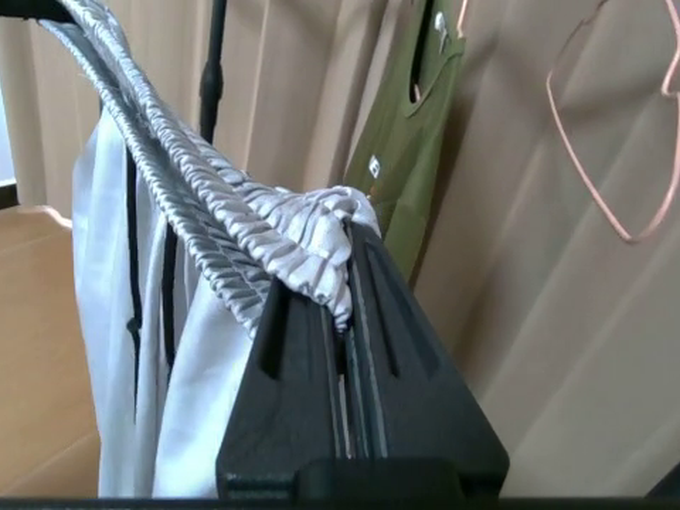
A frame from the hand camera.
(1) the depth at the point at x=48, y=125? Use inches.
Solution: 45.6 inches
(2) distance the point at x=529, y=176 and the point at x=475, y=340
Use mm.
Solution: 318 millimeters
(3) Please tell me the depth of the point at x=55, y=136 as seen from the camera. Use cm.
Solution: 116.4 centimeters
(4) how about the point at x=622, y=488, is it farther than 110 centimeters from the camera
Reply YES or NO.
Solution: NO
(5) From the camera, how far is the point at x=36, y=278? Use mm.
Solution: 1285 millimeters
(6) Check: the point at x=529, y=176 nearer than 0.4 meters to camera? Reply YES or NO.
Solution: NO
